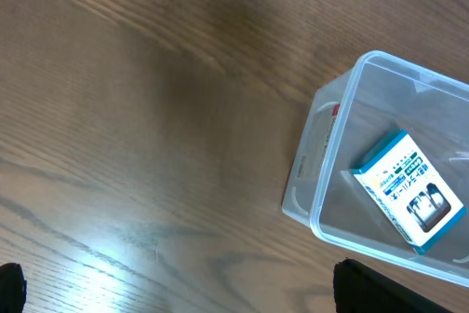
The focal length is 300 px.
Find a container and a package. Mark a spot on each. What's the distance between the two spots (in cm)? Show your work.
Container: at (390, 96), depth ≈ 36.7 cm
Package: at (415, 198), depth ≈ 35.5 cm
Gap across the image ≈ 12.6 cm
Depth gap = 36.7 - 35.5 = 1.2 cm
Straight-line distance = sqrt(gap across the image^2 + depth gap^2) = sqrt(12.6^2 + 1.2^2) = 12.7 cm
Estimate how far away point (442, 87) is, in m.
0.29
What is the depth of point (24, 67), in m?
0.34
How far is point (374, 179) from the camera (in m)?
0.35
